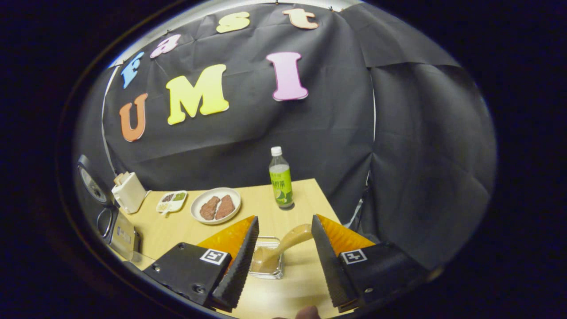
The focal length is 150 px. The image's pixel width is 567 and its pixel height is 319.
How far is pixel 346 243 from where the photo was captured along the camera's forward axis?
0.265 ft

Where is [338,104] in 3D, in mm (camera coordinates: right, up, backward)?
(279, 333, -635)

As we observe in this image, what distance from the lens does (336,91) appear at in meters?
0.608

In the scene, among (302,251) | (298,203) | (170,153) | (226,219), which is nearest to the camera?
(302,251)

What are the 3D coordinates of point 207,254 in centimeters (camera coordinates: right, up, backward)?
(-4.5, -6.2, -5.8)

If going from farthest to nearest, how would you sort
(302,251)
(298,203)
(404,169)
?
(404,169) → (298,203) → (302,251)

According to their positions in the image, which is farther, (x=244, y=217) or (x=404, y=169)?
(x=404, y=169)

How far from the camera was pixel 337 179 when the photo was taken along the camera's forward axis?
0.773 metres

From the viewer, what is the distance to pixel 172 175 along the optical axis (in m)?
0.637

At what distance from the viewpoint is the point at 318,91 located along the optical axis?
612 mm

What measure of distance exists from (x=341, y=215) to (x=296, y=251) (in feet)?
2.512

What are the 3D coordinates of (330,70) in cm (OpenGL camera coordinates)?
(24.1, 54.3, -56.5)

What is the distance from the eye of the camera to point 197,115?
0.581 meters

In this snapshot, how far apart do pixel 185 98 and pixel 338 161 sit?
0.909m

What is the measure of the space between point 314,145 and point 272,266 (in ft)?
2.058

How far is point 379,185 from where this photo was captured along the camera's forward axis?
0.696m

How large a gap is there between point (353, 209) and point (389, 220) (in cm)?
31.5

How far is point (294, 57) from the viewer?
0.534 m

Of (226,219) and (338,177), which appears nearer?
(226,219)

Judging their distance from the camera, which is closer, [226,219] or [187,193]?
[226,219]

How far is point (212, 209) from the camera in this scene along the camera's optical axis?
445mm

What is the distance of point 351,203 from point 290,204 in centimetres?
64.2

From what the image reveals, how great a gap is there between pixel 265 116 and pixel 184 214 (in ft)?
1.964
